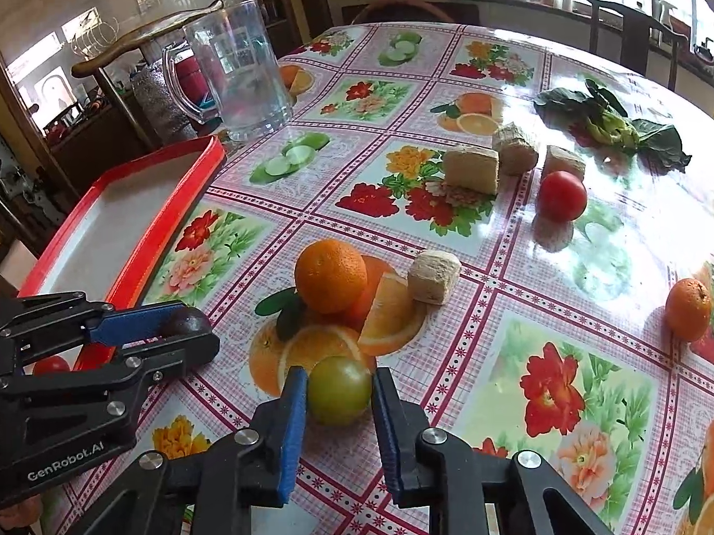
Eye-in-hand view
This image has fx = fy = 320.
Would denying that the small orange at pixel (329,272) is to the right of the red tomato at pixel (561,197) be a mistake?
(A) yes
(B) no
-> B
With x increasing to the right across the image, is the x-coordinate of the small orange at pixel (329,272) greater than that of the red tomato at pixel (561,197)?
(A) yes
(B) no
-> B
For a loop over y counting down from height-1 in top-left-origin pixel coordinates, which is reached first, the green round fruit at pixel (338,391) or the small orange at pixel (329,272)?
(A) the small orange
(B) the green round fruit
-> B
